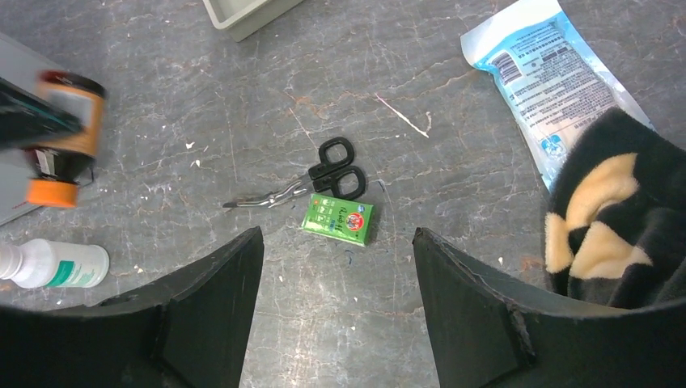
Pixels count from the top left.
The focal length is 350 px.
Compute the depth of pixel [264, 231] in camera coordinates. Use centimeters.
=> 33.9 centimeters
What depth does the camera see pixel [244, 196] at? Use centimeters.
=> 35.1 centimeters
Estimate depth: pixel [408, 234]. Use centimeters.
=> 30.2 centimeters
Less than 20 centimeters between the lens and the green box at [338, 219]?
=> no
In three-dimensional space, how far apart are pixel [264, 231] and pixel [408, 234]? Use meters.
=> 0.137 meters
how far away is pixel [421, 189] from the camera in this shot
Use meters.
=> 0.308 meters
